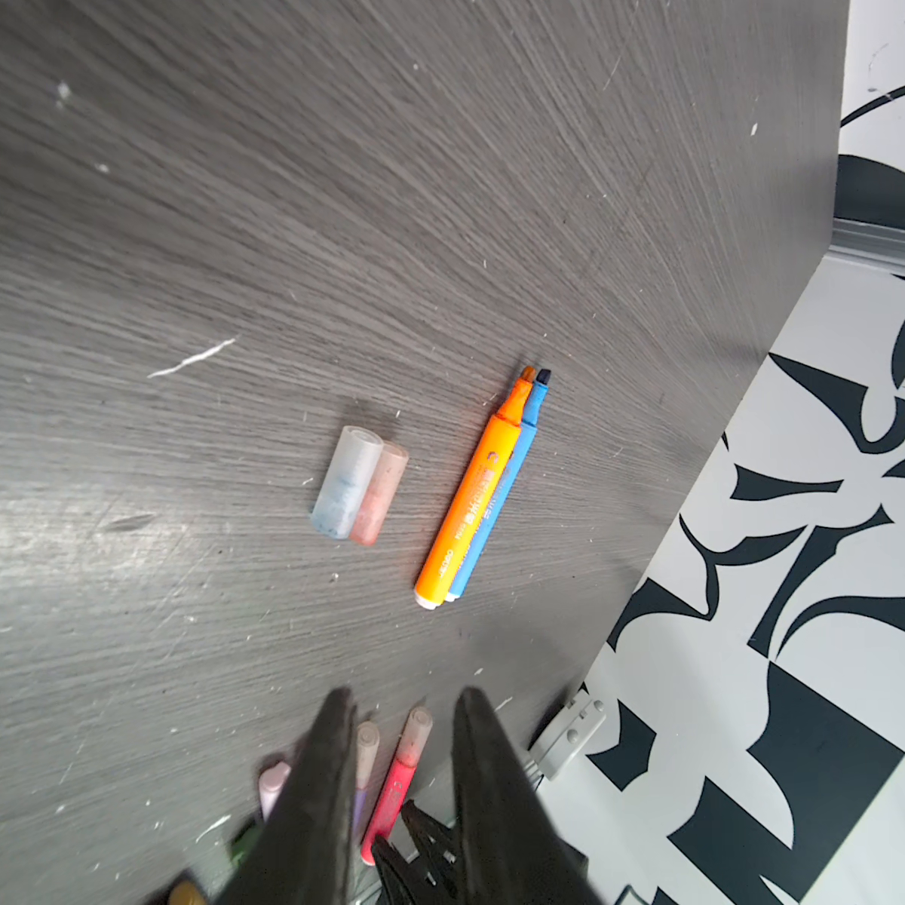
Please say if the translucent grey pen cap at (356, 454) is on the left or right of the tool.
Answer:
left
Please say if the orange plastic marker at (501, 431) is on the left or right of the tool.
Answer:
right
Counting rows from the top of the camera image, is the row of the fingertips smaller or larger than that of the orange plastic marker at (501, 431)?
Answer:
larger
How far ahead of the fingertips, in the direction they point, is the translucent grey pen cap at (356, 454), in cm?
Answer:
9.1cm
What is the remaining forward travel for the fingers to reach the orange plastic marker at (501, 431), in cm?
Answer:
15.1cm
